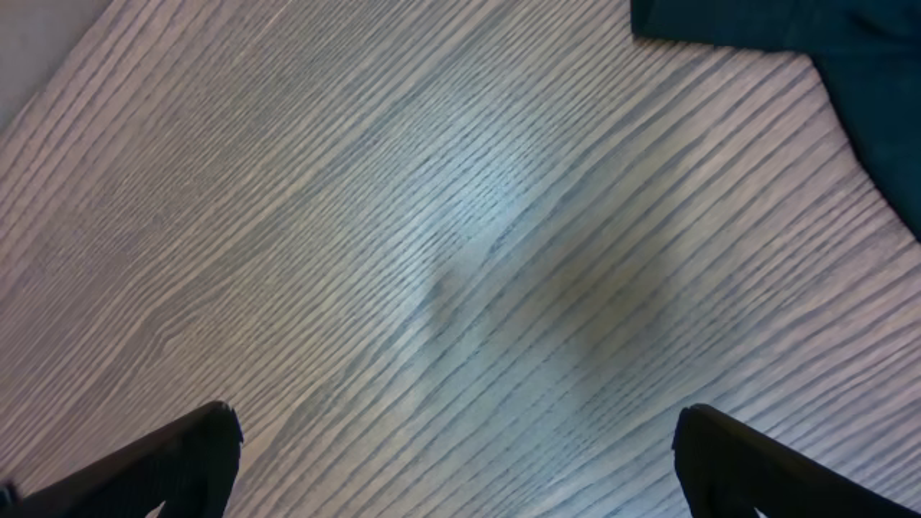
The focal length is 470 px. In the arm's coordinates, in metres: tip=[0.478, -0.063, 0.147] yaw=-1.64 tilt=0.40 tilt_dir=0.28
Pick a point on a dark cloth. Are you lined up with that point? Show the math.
Dark cloth: pixel (858, 35)
Spot straight below the gripper: (499, 307)
Gap right in the picture ≈ 0.160 m
Gap up in the picture ≈ 0.130 m
Picture right, in the arm's axes = (cos(yaw), sin(yaw)) = (cos(-1.64), sin(-1.64)) = (-0.069, -0.998)
Picture up, in the arm's axes = (-sin(yaw), cos(yaw)) = (0.998, -0.069)
Move = gap right × picture right + gap up × picture up = 0.160 × (-0.069, -0.998) + 0.130 × (0.998, -0.069) = (0.119, -0.169) m
New position = tip + move = (0.478, -0.063) + (0.119, -0.169) = (0.597, -0.232) m
Length of the move = √(0.119² + (-0.169)²) = 0.207 m
Lined up (within 0.02 m)? 0.207 ≥ 0.02, so no
